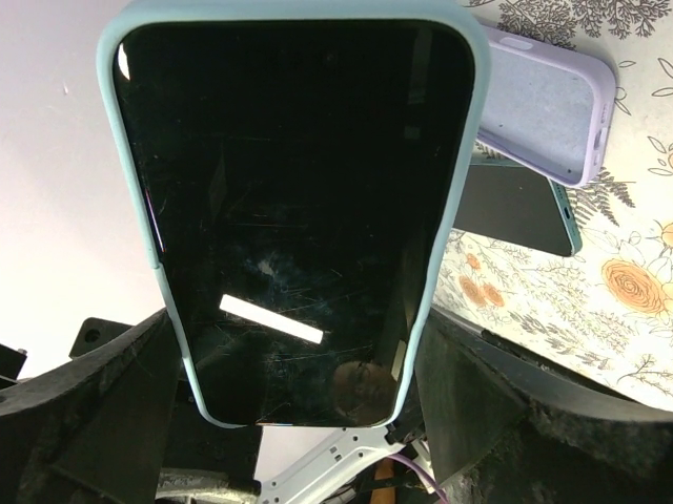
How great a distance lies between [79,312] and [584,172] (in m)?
0.733

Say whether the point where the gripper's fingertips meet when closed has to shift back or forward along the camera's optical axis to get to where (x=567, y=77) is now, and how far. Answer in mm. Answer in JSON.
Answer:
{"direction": "forward", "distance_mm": 87}

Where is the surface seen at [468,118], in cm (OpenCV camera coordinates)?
(2.4, -2.4, 8.5)

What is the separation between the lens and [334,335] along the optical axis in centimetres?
12.7

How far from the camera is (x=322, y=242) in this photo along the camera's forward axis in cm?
10.4

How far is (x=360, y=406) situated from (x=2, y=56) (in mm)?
768

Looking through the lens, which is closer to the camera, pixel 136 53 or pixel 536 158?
pixel 136 53

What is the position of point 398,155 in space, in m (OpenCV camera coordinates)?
(0.012, -0.019, 0.090)

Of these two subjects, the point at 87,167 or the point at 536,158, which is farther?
the point at 87,167

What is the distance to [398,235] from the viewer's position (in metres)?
0.103

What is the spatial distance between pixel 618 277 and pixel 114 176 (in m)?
0.681

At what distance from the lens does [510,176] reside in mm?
315

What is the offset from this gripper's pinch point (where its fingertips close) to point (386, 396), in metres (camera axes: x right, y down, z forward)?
(0.029, 0.026, -0.002)

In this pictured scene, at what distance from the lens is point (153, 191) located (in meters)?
0.095

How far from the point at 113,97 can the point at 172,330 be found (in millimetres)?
66

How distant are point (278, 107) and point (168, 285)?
5.8 cm

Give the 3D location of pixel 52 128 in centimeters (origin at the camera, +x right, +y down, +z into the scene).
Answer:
(-43.6, -19.0, 66.1)

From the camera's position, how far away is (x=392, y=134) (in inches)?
3.41

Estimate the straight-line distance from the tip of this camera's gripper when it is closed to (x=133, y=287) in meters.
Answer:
0.670

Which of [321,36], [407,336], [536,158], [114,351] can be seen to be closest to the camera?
[321,36]

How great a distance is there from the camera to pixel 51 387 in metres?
0.075

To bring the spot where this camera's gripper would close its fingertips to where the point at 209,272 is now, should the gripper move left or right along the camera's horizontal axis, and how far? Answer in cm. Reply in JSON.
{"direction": "left", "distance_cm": 1.9}

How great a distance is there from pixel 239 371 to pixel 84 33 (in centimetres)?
72.8

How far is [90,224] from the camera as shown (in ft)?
2.288

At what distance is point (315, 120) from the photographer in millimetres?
84

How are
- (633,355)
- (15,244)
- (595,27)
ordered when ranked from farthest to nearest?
(15,244) > (633,355) > (595,27)

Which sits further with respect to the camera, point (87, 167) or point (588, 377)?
point (87, 167)
